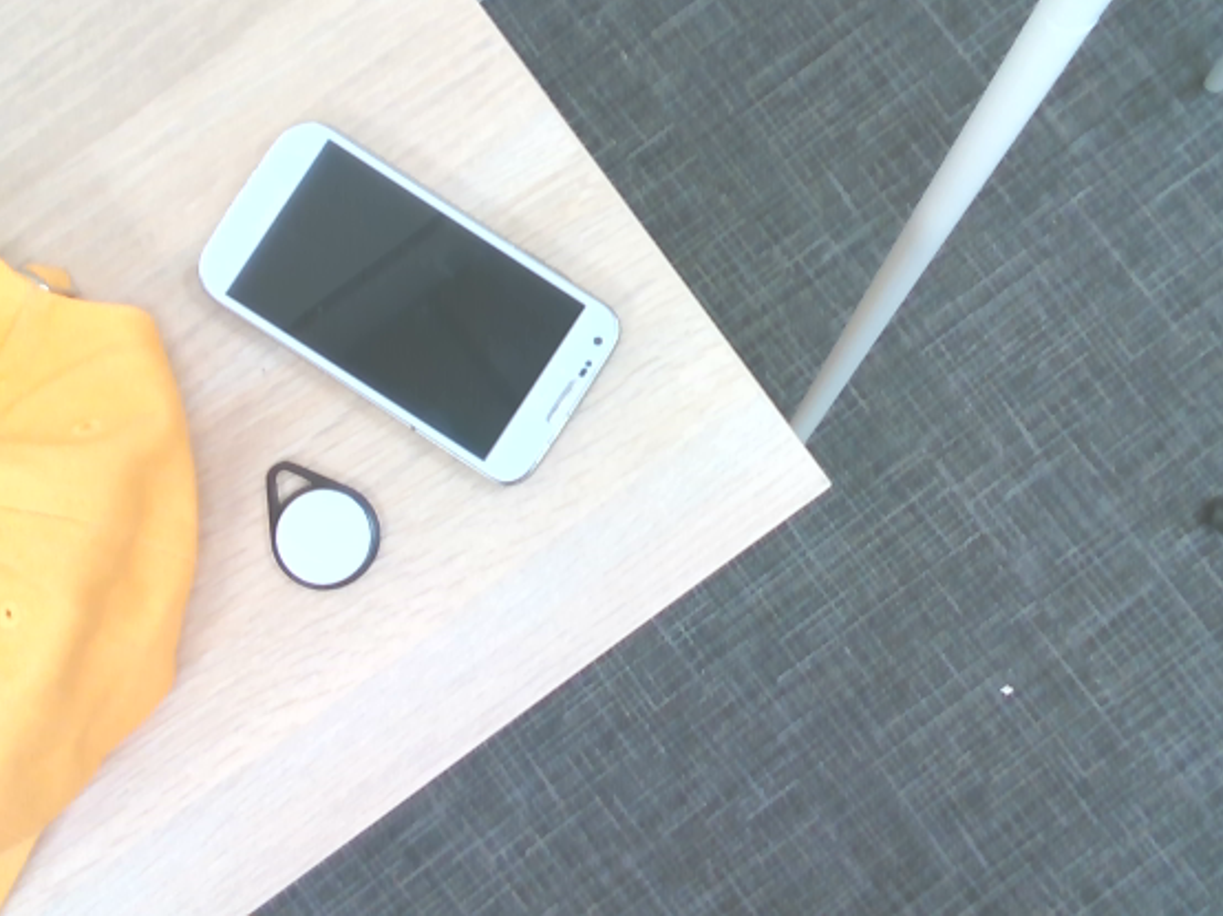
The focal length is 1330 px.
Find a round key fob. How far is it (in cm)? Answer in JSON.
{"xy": [325, 526], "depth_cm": 46.9}
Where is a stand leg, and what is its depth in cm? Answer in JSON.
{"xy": [974, 155], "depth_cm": 56.6}
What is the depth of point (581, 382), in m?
0.468
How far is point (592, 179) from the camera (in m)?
0.480
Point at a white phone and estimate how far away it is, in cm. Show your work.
Pixel: (407, 296)
Edges: (238, 192), (574, 409)
Size in the image = sqrt((574 - 238)^2 + (409 - 192)^2) = 400 px
Physical size ≈ 13.9 cm
Depth = focal length * physical size / size in the image = 1330 * 13.9 / 400 = 46.2 cm
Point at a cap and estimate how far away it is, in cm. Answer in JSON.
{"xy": [51, 586], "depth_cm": 40.1}
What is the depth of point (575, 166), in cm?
47.9
